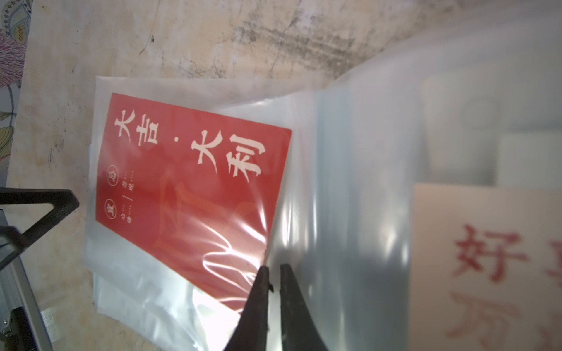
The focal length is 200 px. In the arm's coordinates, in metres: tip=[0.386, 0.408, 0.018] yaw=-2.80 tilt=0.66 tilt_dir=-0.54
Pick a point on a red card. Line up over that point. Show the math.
Red card: pixel (190, 167)
Spot straight below the gripper: (282, 272)
Gap right in the picture ≈ -0.053 m
Gap up in the picture ≈ 0.052 m
Picture right, in the arm's axes = (cos(yaw), sin(yaw)) = (cos(-2.80), sin(-2.80)) = (-0.942, -0.335)
Picture up, in the arm's axes = (-sin(yaw), cos(yaw)) = (0.335, -0.942)
Move = gap right × picture right + gap up × picture up = -0.053 × (-0.942, -0.335) + 0.052 × (0.335, -0.942) = (0.067, -0.031) m
Goal = tip + move = (0.386, 0.408) + (0.067, -0.031) = (0.453, 0.377) m
Distance to move = √(0.067² + (-0.031)²) = 0.074 m
Lined up already (within 0.02 m)? 0.074 ≥ 0.02, so no
